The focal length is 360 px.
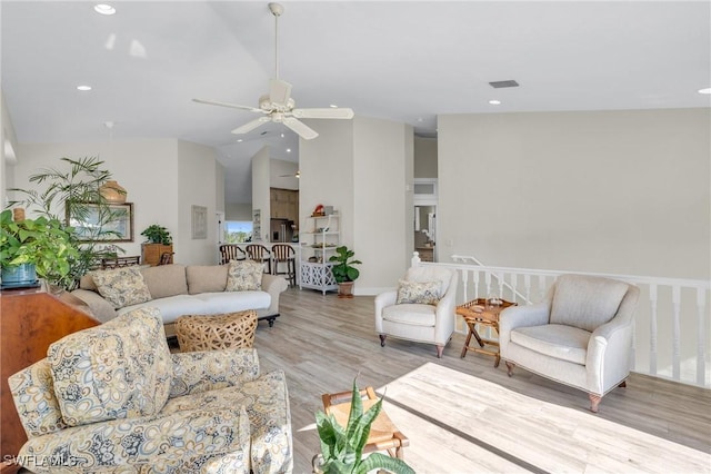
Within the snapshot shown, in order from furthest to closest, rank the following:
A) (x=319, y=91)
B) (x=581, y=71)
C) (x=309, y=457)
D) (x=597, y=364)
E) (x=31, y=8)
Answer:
(x=319, y=91) → (x=581, y=71) → (x=31, y=8) → (x=597, y=364) → (x=309, y=457)

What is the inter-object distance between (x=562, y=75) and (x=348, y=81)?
2735mm

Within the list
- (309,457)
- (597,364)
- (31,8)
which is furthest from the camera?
(31,8)

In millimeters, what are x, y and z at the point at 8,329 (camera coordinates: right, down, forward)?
(-1946, 520, 2035)

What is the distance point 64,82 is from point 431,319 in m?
5.33

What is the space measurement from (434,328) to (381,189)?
158 inches

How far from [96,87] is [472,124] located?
561cm

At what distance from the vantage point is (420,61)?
4.33m

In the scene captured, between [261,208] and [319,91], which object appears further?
[261,208]

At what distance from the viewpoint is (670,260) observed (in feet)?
16.7

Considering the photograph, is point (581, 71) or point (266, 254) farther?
point (266, 254)

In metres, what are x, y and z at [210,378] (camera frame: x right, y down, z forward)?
(-0.83, 0.81, 2.08)

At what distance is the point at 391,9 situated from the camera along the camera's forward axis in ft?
10.8

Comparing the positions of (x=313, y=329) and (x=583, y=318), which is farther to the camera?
(x=313, y=329)

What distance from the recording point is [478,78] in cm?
469

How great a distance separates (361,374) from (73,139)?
7.28 m

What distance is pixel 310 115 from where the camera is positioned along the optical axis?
3.63 metres

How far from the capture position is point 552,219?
18.8 ft

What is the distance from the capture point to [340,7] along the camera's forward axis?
330 cm

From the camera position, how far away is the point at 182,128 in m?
7.18

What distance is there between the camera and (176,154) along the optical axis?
25.6ft

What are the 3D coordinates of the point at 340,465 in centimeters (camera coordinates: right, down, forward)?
(-4, 65, 103)

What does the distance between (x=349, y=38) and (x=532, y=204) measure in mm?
3868
